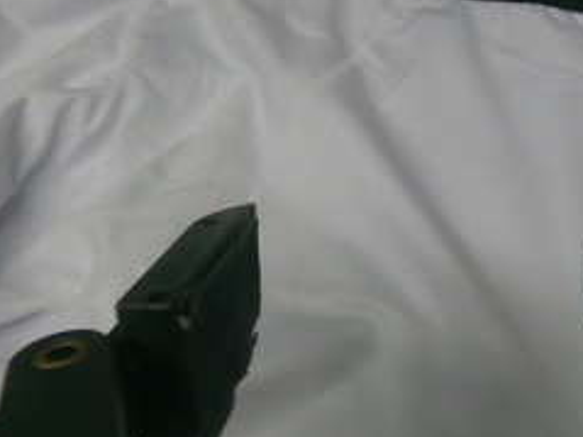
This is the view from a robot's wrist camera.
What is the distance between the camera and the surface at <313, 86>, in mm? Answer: 222
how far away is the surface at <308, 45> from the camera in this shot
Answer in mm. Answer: 242
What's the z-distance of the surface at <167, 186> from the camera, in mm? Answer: 206
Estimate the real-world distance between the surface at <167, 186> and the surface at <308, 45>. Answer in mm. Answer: 93
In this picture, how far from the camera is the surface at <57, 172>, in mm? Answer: 221
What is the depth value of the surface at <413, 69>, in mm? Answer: 221
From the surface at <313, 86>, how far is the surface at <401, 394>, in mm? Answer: 130
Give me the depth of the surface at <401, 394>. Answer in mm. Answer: 148
